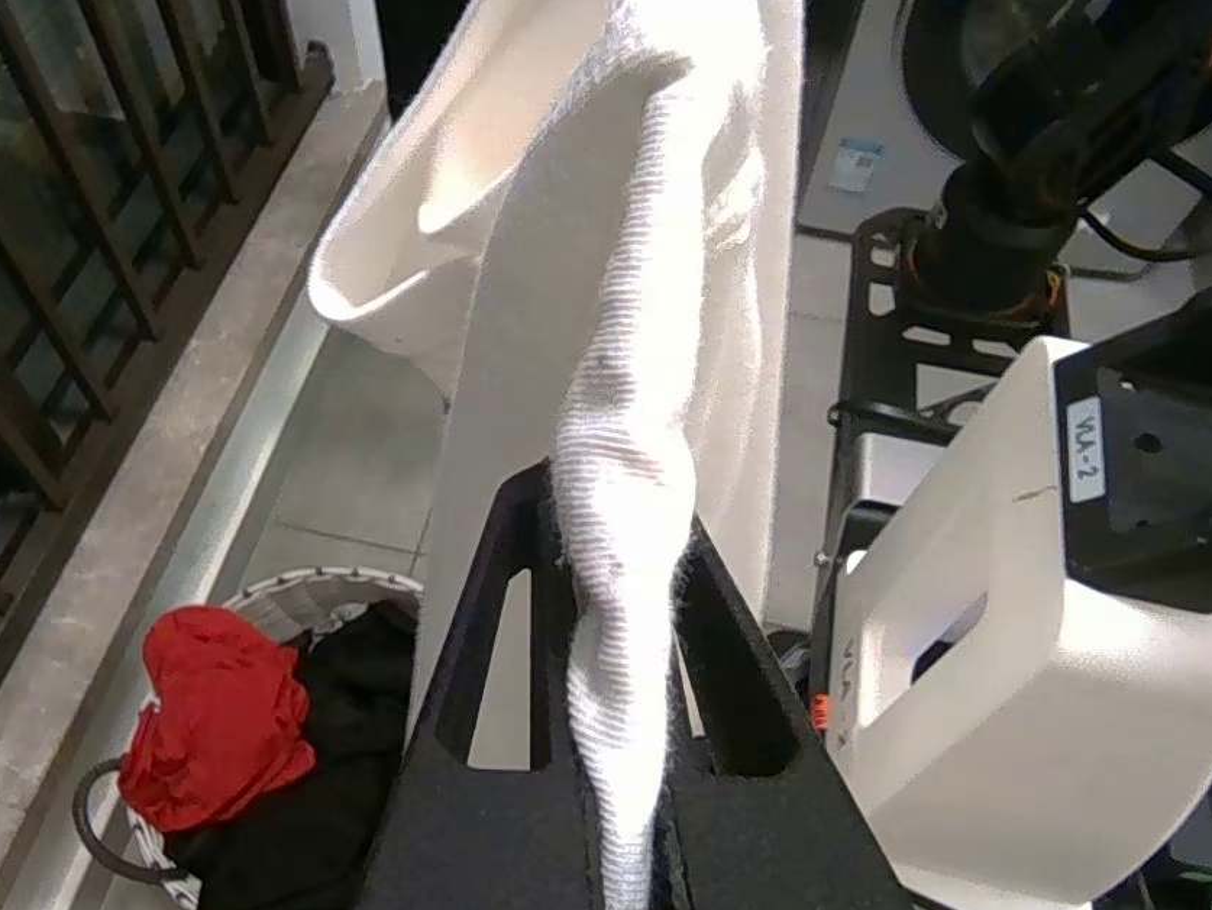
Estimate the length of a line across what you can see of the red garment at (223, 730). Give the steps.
Actual size ≈ 18.3 cm
Opposite edges: (206, 824), (244, 620)
Apparent size = √((244 − 206)² + (824 − 620)²) = 208 px
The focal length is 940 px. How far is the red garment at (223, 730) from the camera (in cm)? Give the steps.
Depth = focal length × actual size ÷ apparent size = 940 × 18.3 ÷ 208 = 82.7 cm
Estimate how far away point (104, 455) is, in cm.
102.8
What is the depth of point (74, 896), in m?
1.03
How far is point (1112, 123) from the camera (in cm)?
48.9
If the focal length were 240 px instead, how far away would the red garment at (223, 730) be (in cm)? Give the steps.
Depth = focal length × actual size ÷ apparent size = 240 × 18.3 ÷ 208 = 21.1 cm
